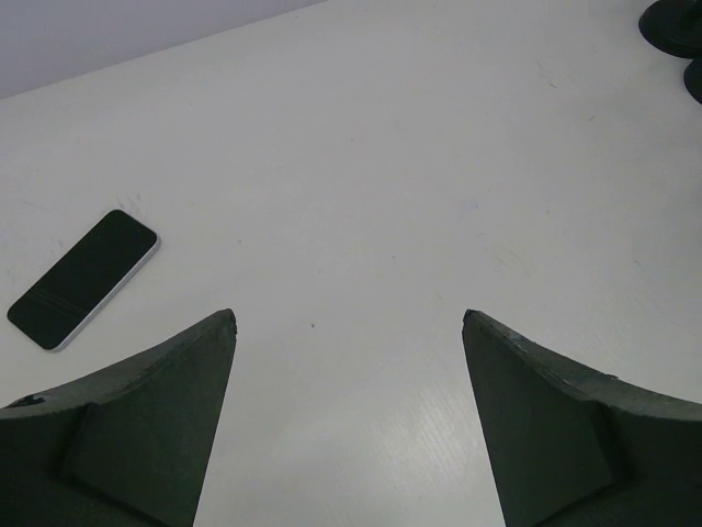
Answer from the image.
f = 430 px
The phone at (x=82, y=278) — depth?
It's 41.8 cm away.
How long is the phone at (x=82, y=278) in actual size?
That's around 14.4 cm.
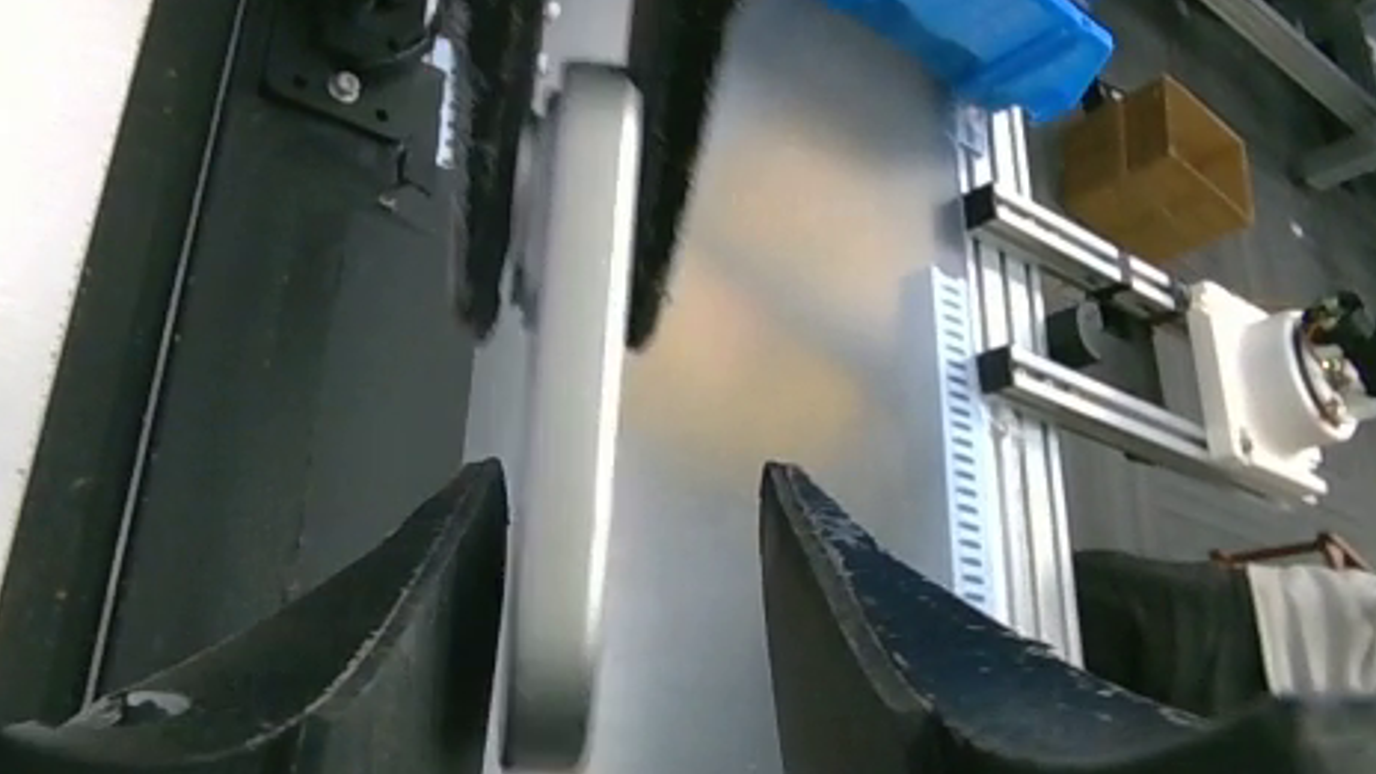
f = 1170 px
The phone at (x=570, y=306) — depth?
It's 11.0 cm away.
